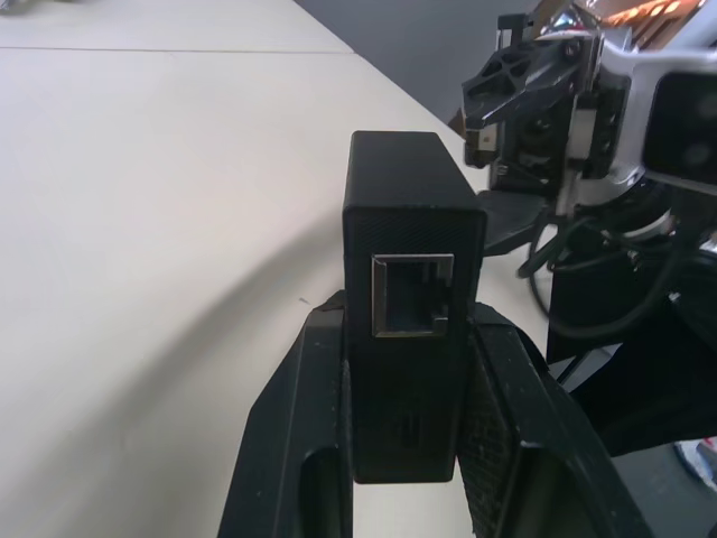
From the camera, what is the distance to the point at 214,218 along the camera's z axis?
244mm

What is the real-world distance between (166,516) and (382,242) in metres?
0.126

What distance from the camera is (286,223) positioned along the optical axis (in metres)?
0.276

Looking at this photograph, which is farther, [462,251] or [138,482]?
[138,482]

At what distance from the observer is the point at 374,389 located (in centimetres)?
7.7

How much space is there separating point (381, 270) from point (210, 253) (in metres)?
0.174

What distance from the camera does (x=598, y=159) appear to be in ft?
0.574

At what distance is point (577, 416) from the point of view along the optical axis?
62 mm

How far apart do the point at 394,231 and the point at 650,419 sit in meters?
0.954

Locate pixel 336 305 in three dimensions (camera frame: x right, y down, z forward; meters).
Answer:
(-0.004, 0.007, 0.089)

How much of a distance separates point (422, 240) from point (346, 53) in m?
0.627

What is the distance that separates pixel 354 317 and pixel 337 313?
0.045ft

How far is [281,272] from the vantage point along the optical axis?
0.798ft

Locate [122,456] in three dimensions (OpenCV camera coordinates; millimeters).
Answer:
(-77, 61, 143)

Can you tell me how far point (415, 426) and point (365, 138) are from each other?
0.064m

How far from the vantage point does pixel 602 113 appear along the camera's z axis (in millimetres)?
166

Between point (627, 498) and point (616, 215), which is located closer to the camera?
point (627, 498)

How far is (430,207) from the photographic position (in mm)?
66

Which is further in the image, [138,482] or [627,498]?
[138,482]

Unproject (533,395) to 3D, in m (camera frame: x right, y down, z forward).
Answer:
(0.025, 0.018, 0.064)

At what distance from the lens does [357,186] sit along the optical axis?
7.4 cm

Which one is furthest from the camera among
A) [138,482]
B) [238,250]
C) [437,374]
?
[238,250]

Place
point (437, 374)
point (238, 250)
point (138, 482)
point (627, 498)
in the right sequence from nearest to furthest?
point (627, 498) → point (437, 374) → point (138, 482) → point (238, 250)
